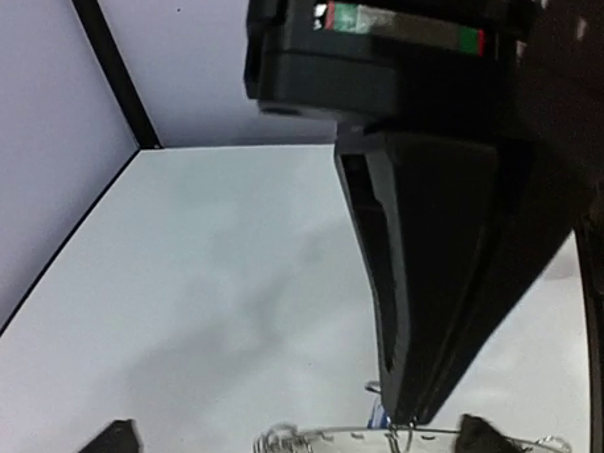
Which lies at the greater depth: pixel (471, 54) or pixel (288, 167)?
Pixel (288, 167).
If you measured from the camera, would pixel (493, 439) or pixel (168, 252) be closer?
Pixel (493, 439).
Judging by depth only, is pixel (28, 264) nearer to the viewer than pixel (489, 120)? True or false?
False.
